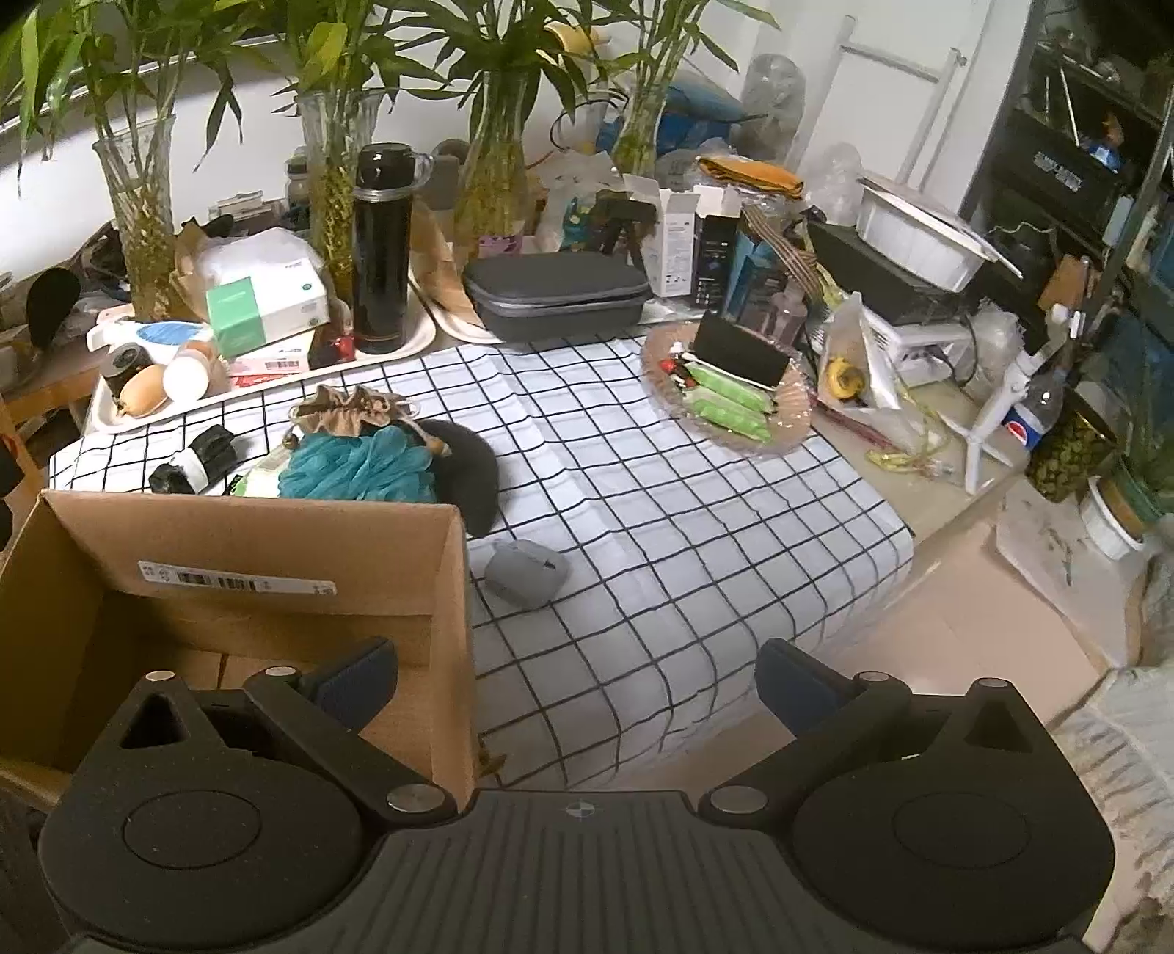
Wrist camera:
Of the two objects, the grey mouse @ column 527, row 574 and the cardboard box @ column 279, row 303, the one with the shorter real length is the grey mouse.
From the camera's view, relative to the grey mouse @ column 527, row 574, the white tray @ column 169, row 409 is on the left.
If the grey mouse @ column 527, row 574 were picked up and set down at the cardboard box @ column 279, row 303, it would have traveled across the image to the left.
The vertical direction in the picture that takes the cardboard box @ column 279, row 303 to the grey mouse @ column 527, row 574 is down.
